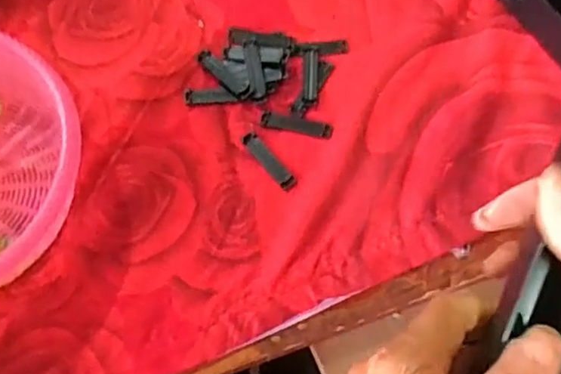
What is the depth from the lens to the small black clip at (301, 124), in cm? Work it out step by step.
Opposite edges: (261, 117), (332, 131)
Physical span parallel to the image plane: about 4.6 cm
Span in pixels = sqrt((332 - 261)^2 + (131 - 117)^2) = 72 px
Focal length: about 590 px
Distance = focal length * physical span / span in pixels = 590 * 4.6 / 72 = 37.7 cm
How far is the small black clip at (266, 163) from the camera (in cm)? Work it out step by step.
Opposite edges: (245, 135), (292, 187)
Physical span parallel to the image plane: about 4.4 cm
Span in pixels = sqrt((292 - 245)^2 + (187 - 135)^2) = 70 px
Distance = focal length * physical span / span in pixels = 590 * 4.4 / 70 = 37.1 cm
